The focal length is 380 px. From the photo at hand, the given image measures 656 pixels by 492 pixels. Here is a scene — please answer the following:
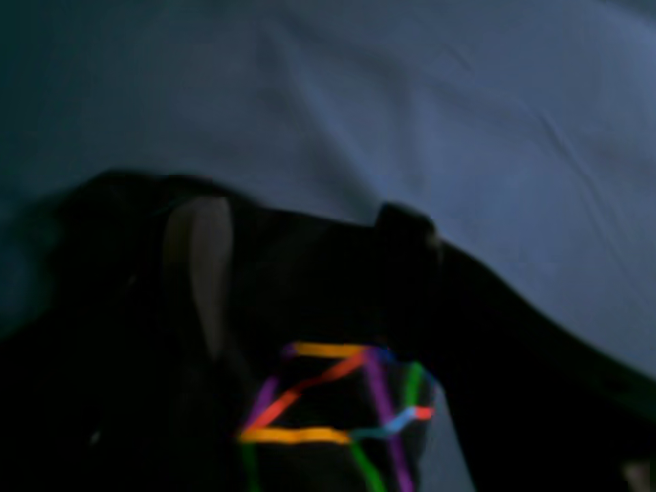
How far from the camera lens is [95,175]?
0.738 ft

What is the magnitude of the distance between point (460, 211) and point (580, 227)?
0.08 m

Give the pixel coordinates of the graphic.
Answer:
[334,396]

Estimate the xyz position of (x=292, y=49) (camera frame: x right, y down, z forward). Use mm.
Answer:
(-27, -146, 277)

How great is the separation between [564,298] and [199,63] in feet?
0.95

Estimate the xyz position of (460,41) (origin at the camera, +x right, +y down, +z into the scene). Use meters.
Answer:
(0.104, -0.163, 0.306)

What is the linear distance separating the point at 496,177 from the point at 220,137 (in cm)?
19.5

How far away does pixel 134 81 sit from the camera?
249mm

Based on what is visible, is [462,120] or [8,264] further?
[462,120]

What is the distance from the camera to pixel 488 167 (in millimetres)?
276

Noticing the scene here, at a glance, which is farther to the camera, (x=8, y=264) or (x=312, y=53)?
(x=312, y=53)

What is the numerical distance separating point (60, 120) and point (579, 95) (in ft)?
1.25

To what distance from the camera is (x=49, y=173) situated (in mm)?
220

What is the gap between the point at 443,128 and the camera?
28.0 centimetres

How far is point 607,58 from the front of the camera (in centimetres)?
32.6

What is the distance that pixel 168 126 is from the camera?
0.801 ft

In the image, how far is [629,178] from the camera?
28.9 centimetres
